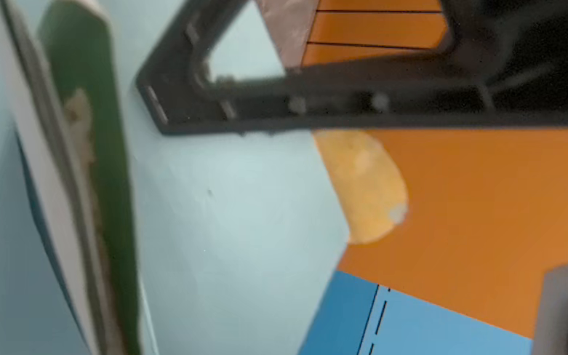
Which of pixel <314, 161> or pixel <381, 353> is the shorter distance from the camera?
A. pixel <381, 353> B. pixel <314, 161>
Answer:
B. pixel <314, 161>
Pixel <398, 313> is less than 400 millimetres from camera, true?
A. Yes B. No
Answer:
B. No
Next, the distance between pixel <257, 254> and pixel <167, 140>.
A. 35 millimetres B. 17 millimetres
Answer:
A. 35 millimetres
